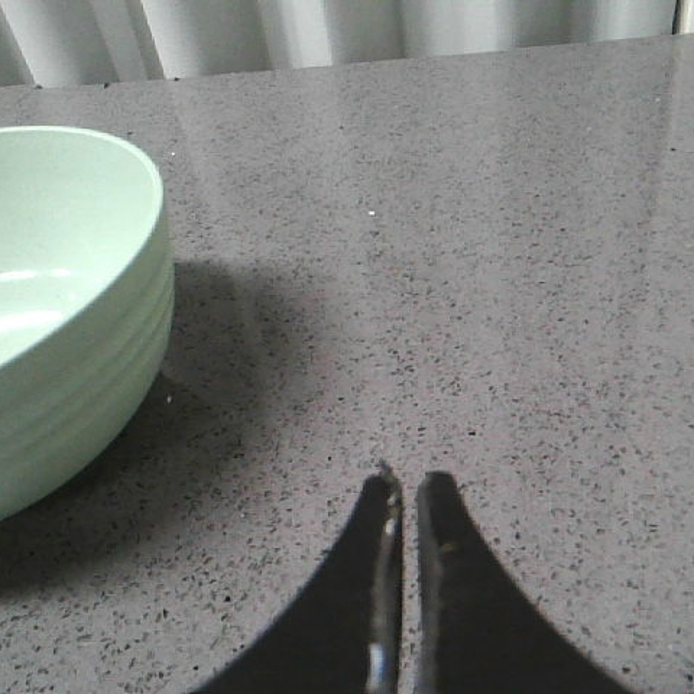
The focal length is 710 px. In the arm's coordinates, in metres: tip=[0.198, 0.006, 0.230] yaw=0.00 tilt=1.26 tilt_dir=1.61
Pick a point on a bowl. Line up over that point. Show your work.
Bowl: pixel (33, 305)
Where the gripper would land: below the image
Error right in the image ≈ -0.185 m
Error up in the image ≈ 0.207 m
Image right, in the arm's axes = (cos(yaw), sin(yaw)) = (cos(0.00), sin(0.00)) = (1.000, 0.000)
Image up, in the arm's axes = (-sin(yaw), cos(yaw)) = (0.000, 1.000)
Move = error right * image right + error up * image up = -0.185 * (1.000, 0.000) + 0.207 * (0.000, 1.000) = (-0.185, 0.207) m
New position = tip + move = (0.198, 0.006) + (-0.185, 0.207) = (0.013, 0.213) m
Length of the move = sqrt((-0.185)^2 + 0.207^2) = 0.278 m
Lined up before moving (within 0.02 m)? 0.278 >= 0.02, so no
